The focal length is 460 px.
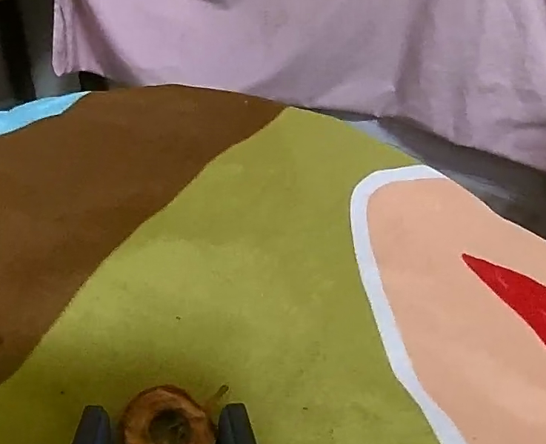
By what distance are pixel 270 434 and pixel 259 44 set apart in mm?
905

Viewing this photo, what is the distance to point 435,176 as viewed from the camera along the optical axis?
0.224 m

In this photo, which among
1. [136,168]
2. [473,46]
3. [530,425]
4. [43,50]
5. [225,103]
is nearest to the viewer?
[530,425]

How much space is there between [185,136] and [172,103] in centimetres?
5.3

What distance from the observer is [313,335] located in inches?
5.10

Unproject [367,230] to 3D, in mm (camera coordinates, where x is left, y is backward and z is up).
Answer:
(-34, -163, -2)

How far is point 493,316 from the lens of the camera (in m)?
0.144

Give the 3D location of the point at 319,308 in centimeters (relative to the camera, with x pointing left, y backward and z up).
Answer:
(-1.5, -13.7, -2.6)

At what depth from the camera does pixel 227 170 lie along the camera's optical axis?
19.3cm

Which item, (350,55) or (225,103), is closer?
(225,103)

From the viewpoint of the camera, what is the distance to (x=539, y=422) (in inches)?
4.42

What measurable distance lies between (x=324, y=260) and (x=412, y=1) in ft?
2.622

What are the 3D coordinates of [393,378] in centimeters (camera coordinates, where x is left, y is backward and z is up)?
(-3.6, -12.1, -4.2)

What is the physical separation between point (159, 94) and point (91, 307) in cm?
18.3

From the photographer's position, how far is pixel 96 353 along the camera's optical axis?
0.391ft

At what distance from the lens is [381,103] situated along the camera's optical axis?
3.017 ft

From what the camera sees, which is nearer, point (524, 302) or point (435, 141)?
point (524, 302)

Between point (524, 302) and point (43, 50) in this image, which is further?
point (43, 50)

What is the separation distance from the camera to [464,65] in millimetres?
790

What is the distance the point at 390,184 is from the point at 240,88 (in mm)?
822

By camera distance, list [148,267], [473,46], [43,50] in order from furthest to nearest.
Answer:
[43,50]
[473,46]
[148,267]

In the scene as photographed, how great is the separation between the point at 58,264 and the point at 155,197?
0.160ft

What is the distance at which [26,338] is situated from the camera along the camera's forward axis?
11.9 centimetres
